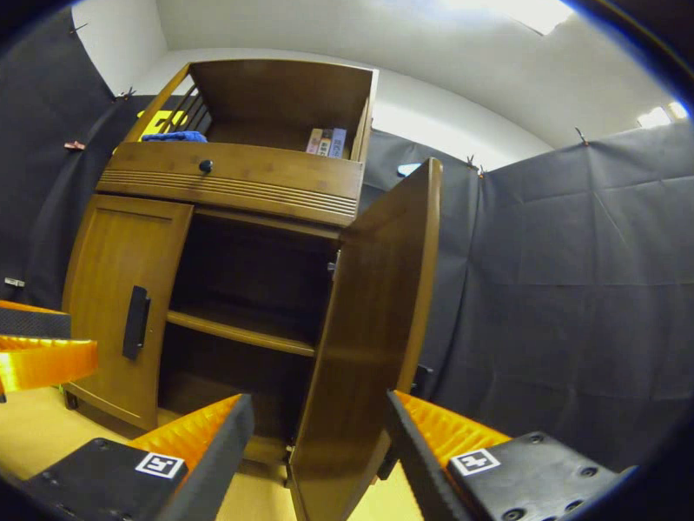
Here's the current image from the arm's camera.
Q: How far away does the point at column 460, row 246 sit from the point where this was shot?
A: 1132 mm
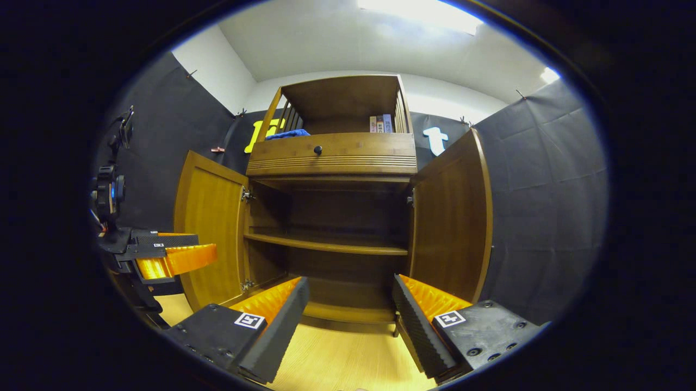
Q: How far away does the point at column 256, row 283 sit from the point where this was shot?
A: 541 mm
